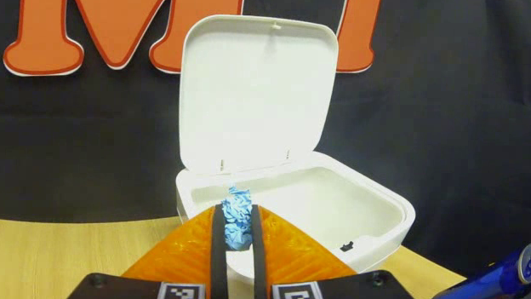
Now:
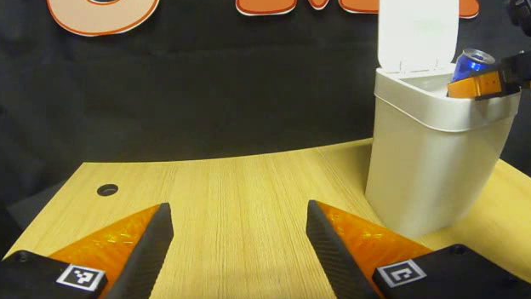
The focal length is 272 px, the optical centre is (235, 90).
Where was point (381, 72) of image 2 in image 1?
[182, 176]
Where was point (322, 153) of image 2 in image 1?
[157, 228]
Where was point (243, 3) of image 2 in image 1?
[12, 59]
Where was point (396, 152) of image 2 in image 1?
hidden
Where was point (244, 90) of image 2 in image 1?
[34, 163]
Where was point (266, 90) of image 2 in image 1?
[59, 165]
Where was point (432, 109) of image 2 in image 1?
hidden
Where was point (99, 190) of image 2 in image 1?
out of view
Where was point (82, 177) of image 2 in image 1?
out of view
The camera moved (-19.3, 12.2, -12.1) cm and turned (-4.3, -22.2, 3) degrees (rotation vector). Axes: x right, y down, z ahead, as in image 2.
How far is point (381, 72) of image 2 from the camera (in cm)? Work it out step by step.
Same point in image 1: (182, 176)
Lens distortion: too large to triangulate
Depth by eye ≈ 41.0 cm
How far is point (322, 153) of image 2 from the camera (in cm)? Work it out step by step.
Same point in image 1: (157, 228)
Lens distortion: too large to triangulate
Depth by eye ≈ 67.5 cm
